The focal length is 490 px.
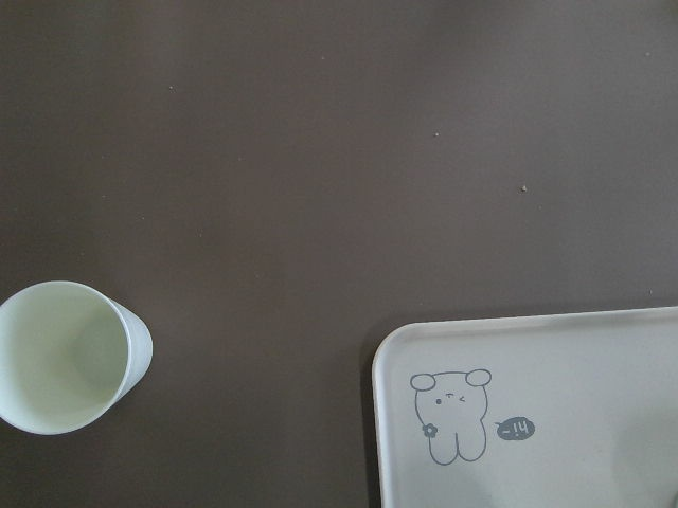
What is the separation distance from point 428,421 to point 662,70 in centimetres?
35.5

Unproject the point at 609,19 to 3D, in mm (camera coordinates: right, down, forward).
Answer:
(231, -204, 420)

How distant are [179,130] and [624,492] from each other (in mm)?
418

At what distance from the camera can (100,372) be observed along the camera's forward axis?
329 millimetres

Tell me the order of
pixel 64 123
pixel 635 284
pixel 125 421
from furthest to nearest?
pixel 635 284 → pixel 64 123 → pixel 125 421

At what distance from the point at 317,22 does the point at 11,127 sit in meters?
0.238

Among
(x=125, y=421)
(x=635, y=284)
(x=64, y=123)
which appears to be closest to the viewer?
(x=125, y=421)

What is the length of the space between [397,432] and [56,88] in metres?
0.348

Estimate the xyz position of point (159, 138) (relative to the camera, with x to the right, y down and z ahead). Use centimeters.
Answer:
(-13.1, -8.7, 35.9)

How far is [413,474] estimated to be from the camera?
341 millimetres

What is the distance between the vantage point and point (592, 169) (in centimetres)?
39.5

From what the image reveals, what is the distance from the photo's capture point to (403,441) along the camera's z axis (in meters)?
0.344

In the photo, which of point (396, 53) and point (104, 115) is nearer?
point (104, 115)

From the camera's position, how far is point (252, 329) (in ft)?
1.134

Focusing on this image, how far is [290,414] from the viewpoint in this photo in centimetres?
33.9

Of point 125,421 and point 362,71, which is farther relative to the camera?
point 362,71

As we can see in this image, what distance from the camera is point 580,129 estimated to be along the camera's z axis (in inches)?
15.74

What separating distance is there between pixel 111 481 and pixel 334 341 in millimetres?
171

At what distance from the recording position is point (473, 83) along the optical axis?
0.395 metres

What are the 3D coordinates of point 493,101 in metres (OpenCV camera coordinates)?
(0.123, -0.125, 0.395)

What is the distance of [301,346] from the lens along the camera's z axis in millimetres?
347

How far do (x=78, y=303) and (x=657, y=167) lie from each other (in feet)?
1.454
